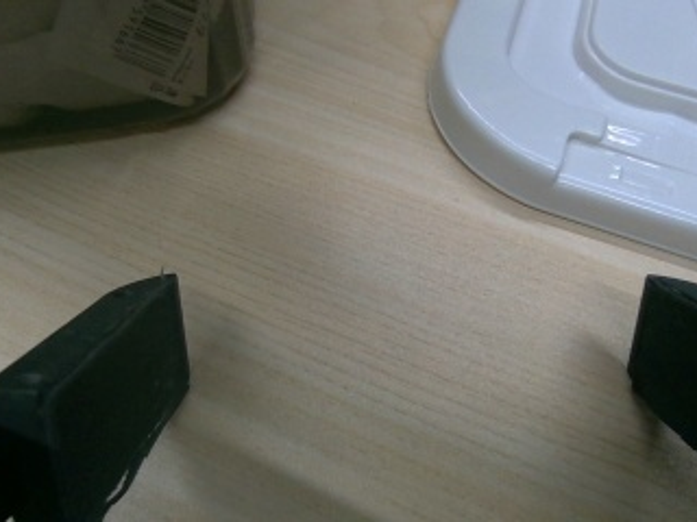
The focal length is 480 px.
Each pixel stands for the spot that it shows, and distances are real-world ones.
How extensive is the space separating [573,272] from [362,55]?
87 mm

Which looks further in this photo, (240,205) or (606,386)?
(240,205)

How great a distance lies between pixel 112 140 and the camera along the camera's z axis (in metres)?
0.129

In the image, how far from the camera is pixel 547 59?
0.404 ft

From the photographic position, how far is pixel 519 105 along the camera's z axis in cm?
11.4

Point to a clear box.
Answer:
(68, 66)

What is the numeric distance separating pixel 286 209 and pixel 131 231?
0.123ft

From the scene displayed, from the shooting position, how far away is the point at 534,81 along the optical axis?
0.394ft

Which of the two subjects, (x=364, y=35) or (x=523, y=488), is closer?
(x=523, y=488)

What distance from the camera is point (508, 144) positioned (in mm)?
110

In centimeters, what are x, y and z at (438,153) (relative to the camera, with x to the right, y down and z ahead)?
(2.4, -2.8, 12.3)

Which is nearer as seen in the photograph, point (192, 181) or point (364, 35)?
point (192, 181)

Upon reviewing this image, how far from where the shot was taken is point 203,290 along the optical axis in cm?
10.8

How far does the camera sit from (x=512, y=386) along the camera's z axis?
0.096m

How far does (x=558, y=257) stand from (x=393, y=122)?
0.056m

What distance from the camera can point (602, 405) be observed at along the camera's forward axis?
9.3 cm

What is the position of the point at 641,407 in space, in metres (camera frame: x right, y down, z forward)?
(0.059, 0.030, 0.092)

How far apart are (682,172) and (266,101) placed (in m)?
0.107
